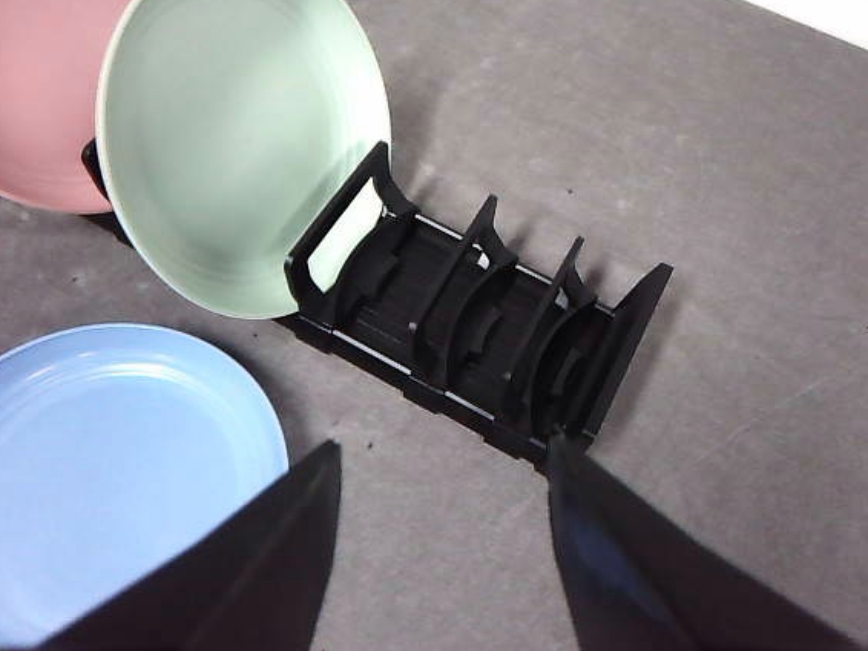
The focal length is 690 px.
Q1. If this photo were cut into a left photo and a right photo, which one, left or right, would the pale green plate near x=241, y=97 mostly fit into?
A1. left

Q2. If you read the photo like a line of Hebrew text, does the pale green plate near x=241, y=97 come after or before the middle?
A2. after

